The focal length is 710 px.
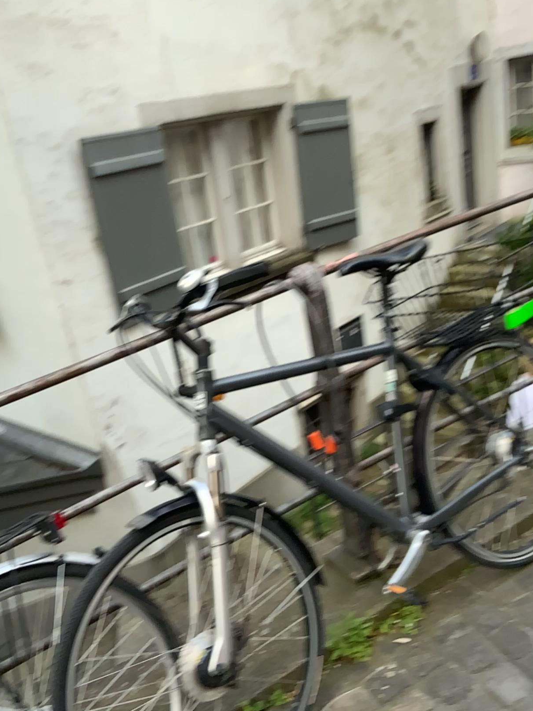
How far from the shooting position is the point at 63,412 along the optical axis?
15.0ft

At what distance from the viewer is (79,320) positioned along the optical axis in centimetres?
443

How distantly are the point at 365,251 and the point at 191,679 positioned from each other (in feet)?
3.84

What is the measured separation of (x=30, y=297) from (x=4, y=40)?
4.86ft

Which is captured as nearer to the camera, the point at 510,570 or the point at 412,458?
the point at 412,458

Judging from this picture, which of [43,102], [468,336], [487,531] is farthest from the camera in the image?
[43,102]

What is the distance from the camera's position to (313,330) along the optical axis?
74.2 inches

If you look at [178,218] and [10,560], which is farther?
[178,218]

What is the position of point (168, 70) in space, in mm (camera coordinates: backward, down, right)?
(-4728, -1918, -658)

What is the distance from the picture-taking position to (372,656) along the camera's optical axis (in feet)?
6.22

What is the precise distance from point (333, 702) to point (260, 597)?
0.40 m

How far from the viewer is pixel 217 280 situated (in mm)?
1446

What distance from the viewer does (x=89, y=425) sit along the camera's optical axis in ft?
15.2

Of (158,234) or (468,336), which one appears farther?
(158,234)

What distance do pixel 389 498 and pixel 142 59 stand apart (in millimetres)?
3625

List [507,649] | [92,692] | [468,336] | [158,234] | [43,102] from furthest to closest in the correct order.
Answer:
[158,234] > [43,102] > [468,336] > [507,649] > [92,692]

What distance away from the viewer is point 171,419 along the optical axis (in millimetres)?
4647

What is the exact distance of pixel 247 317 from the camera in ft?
6.04

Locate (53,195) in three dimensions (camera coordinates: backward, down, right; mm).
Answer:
(-4168, -949, -1262)

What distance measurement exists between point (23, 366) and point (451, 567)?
3.41 meters

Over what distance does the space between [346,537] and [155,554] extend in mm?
613

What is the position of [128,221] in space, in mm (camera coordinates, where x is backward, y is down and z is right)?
(-4571, -869, -892)

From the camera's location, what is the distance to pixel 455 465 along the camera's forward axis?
2194 millimetres
